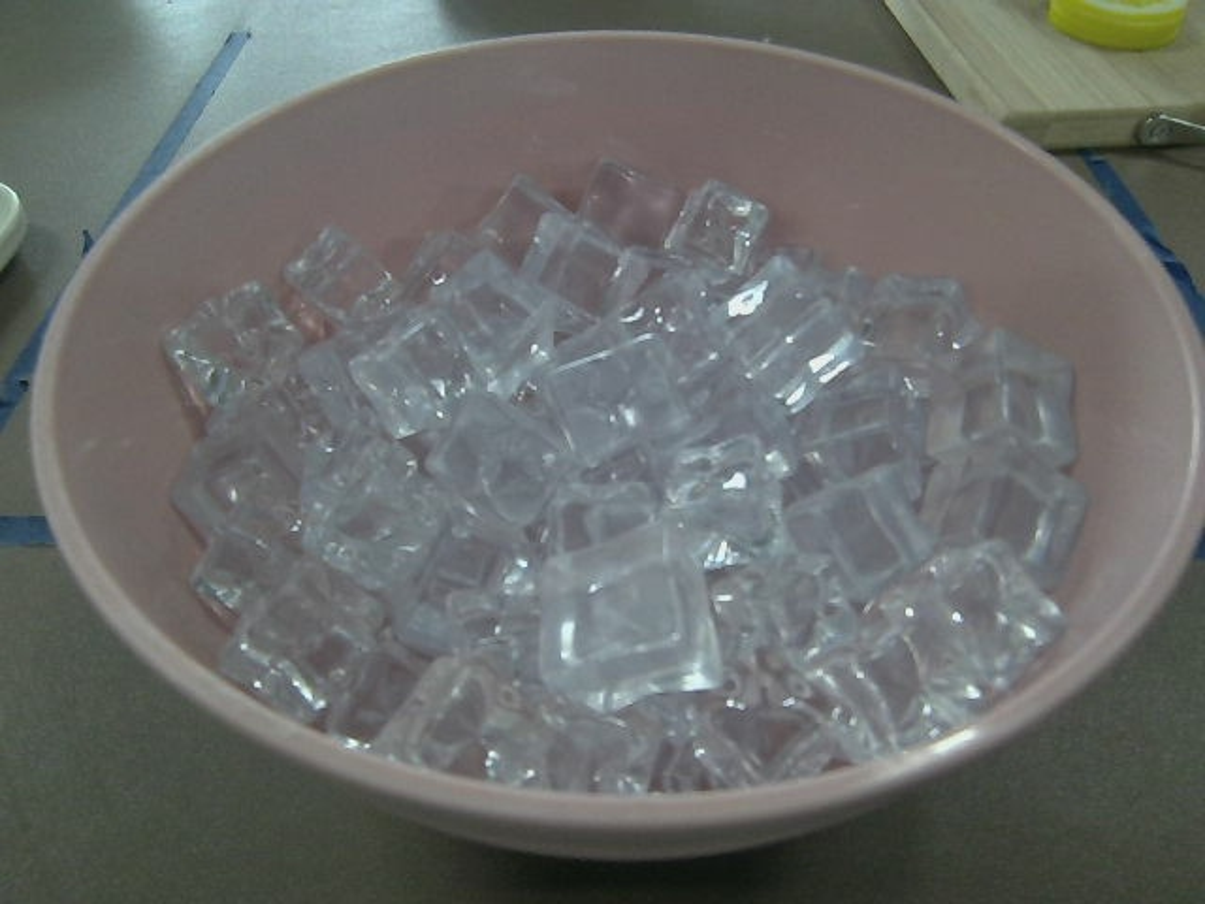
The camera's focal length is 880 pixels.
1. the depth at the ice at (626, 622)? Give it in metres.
0.145 m
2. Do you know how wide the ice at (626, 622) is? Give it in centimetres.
2.9 cm
